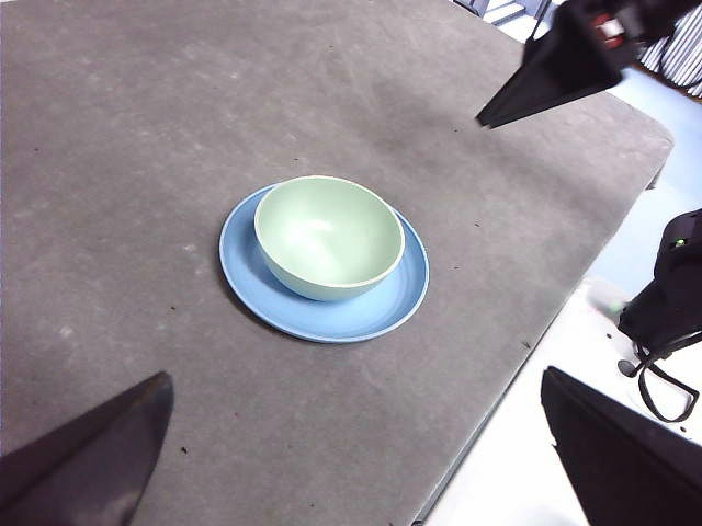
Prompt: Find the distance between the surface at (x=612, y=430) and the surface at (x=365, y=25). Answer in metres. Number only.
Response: 0.868

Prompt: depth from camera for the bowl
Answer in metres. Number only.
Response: 0.510

